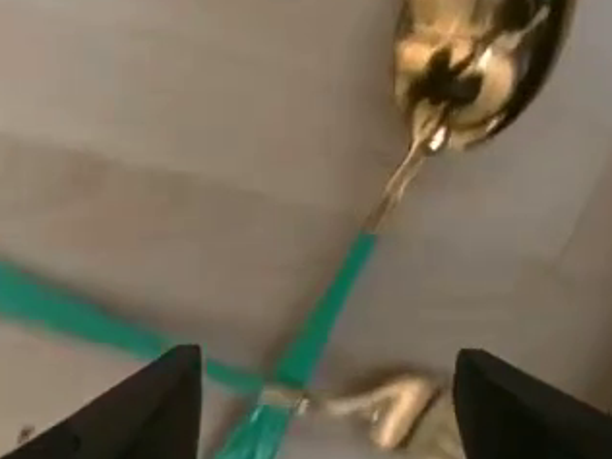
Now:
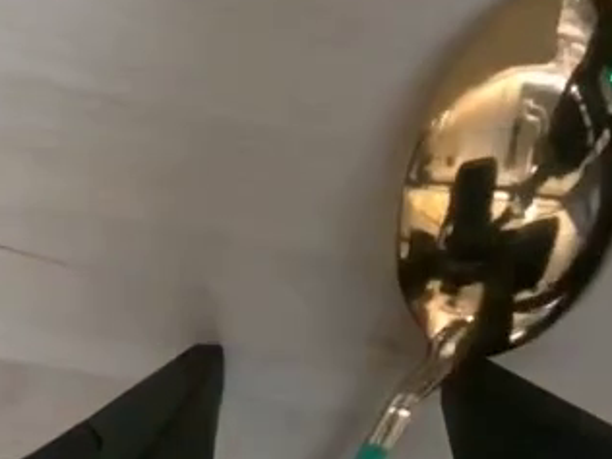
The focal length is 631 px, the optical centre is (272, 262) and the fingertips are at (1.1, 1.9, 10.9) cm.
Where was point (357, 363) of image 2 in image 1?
[350, 173]
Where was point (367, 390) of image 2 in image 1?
[359, 194]
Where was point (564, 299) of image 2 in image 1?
[503, 119]
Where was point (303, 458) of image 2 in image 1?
[306, 255]
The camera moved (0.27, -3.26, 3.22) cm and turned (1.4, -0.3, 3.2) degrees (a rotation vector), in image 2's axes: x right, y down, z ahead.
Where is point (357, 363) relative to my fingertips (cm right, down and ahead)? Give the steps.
Same point in image 1: (350, 173)
Lens distortion: small
Without the rotation = (350, 173) rotated by (-1.4, 0.3, -3.2) degrees = (348, 184)
Parallax in y = 184 - 363 = -179 px
Pixels from centre = 184 - 262 = -78 px
Depth = (focal length · move down - pixels from centre · move ahead) / parallax = (631 · (-3.26) - (-78) · 3.22) / (-179) = (-2057.06 - (-251.16)) / (-179) = -1805.9 / (-179) = 10.1 cm
Right of the camera = (x - centre x) · depth / focal length = (357 - 272) · 10.1 / 631 = 1.4 cm
Down from the camera = (y - centre y) · depth / focal length = (363 - 262) · 10.1 / 631 = 1.6 cm
From the fingertips = (right, down, depth) - fingertips = (1.4, 1.6, 10.1) - (1.1, 1.9, 10.9) = (0.3, -0.3, -0.8) cm
Between the fingers? yes
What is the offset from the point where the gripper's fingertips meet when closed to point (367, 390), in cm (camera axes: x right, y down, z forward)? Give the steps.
Same point in image 1: (359, 194)
Lens distortion: small
Without the rotation = (359, 194) rotated by (-1.4, 0.3, -3.2) degrees = (359, 205)
Parallax in y = 205 - 390 = -185 px
Pixels from centre = 205 - 262 = -57 px
Depth = (focal length · move down - pixels from centre · move ahead) / parallax = (631 · (-3.26) - (-57) · 3.22) / (-185) = (-2057.06 - (-183.54)) / (-185) = -1873.52 / (-185) = 10.1 cm
Right of the camera = (x - centre x) · depth / focal length = (367 - 272) · 10.1 / 631 = 1.5 cm
Down from the camera = (y - centre y) · depth / focal length = (390 - 262) · 10.1 / 631 = 2.0 cm
From the fingertips = (right, down, depth) - fingertips = (1.5, 2.0, 10.1) - (1.1, 1.9, 10.9) = (0.4, 0.1, -0.8) cm
Between the fingers? yes
